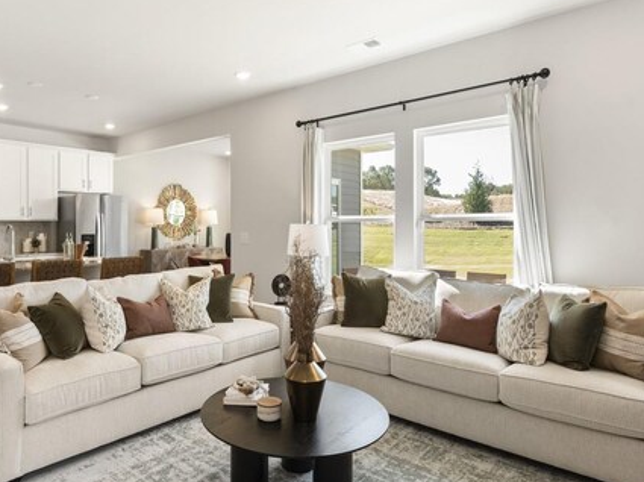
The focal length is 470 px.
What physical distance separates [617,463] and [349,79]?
3.72 metres

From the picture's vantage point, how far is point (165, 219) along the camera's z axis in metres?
8.48

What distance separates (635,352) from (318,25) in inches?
116

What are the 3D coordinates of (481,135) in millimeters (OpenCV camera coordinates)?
(1314, -895, 4198)

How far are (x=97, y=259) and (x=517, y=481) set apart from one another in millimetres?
4387

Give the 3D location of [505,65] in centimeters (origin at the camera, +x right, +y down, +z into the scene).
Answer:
(141, -138, 393)

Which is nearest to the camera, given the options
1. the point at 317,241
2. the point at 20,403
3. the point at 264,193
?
the point at 20,403

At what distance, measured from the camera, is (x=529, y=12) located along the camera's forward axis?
364cm

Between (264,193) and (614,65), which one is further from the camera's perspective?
(264,193)

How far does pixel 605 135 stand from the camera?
355 centimetres

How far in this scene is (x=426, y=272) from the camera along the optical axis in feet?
13.2

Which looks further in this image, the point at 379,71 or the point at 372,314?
the point at 379,71

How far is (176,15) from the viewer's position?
3261 mm

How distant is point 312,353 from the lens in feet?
7.52

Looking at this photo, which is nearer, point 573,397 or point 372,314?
point 573,397

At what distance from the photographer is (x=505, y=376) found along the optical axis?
2888 mm

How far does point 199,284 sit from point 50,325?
48.5 inches

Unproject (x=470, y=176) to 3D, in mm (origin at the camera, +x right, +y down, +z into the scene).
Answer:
(1246, -558, 4262)

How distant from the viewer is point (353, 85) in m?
4.77

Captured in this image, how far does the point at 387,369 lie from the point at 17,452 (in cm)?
229

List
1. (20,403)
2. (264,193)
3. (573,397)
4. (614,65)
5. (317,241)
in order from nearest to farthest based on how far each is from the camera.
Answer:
(20,403), (573,397), (614,65), (317,241), (264,193)

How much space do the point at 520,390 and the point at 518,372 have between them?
0.11 m

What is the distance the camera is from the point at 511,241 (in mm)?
4090
